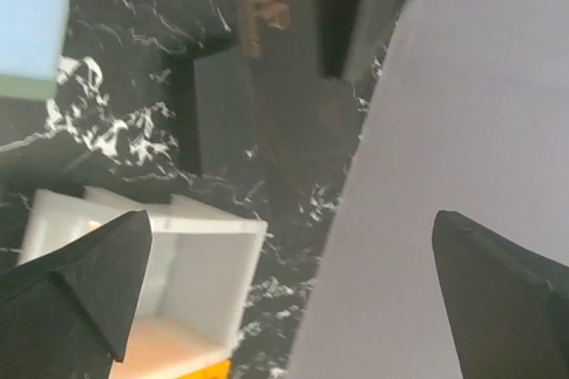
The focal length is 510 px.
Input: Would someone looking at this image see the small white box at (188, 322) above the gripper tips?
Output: no
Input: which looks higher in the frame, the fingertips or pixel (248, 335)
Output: the fingertips
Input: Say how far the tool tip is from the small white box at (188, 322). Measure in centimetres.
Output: 32.4
